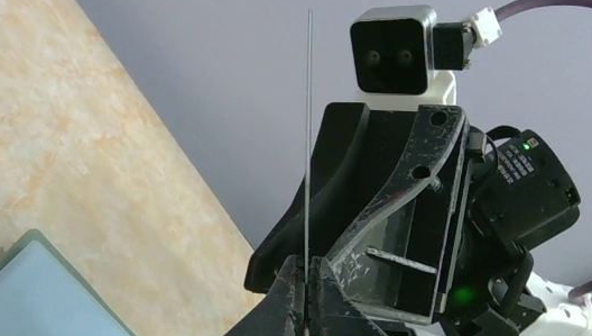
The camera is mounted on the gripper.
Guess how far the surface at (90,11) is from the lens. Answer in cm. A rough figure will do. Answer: 64 centimetres
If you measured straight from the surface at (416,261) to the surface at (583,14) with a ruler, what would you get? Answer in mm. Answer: 539 millimetres
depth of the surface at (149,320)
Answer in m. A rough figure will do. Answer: 0.38 metres
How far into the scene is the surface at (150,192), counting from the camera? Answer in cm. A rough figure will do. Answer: 49 centimetres
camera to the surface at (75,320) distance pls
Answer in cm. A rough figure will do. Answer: 28 centimetres
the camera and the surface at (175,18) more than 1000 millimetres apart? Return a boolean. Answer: false
